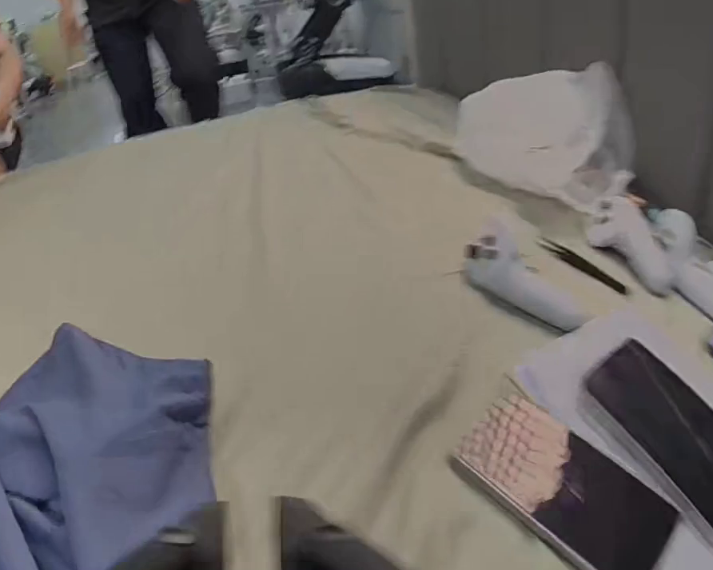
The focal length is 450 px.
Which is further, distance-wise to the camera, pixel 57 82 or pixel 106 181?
pixel 57 82

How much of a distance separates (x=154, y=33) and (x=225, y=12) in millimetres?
2882

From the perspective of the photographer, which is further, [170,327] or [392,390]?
[170,327]

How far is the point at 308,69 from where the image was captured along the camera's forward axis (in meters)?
2.414

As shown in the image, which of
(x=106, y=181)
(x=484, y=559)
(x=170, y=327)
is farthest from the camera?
(x=106, y=181)

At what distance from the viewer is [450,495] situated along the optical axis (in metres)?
0.252

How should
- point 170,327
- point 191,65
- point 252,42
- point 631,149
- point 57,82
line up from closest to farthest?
point 170,327, point 631,149, point 191,65, point 252,42, point 57,82

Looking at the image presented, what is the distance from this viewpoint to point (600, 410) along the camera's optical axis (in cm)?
28.6

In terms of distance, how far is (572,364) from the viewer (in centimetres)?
32.4

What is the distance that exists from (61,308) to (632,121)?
0.742 meters

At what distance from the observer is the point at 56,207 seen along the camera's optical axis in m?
0.618

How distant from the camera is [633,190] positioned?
555 mm

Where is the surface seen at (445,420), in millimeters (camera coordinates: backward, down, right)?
(-298, 90, 63)

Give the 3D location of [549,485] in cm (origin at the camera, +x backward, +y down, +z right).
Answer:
(-25.0, 11.8, 12.3)

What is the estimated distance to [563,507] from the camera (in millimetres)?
236

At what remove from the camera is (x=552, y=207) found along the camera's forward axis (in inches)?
21.28

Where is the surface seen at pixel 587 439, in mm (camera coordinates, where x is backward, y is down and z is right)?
(-273, 98, 159)

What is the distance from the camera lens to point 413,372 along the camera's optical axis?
334 mm

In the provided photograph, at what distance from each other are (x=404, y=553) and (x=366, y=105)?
0.895 m

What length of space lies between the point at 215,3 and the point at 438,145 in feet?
12.264

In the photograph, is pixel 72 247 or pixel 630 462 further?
pixel 72 247

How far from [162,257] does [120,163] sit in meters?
0.429

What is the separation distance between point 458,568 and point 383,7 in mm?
4111
